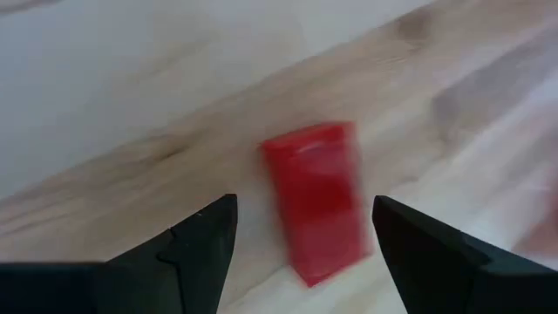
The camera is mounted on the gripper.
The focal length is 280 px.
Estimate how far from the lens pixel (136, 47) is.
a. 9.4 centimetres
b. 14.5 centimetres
a
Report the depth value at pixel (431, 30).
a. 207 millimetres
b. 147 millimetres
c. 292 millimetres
b
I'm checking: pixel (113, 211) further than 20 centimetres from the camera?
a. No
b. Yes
a
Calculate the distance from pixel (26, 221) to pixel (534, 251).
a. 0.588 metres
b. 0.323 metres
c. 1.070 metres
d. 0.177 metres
b
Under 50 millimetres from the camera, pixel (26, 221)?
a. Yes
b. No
b
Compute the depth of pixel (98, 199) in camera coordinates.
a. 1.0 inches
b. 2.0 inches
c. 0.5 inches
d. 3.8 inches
d
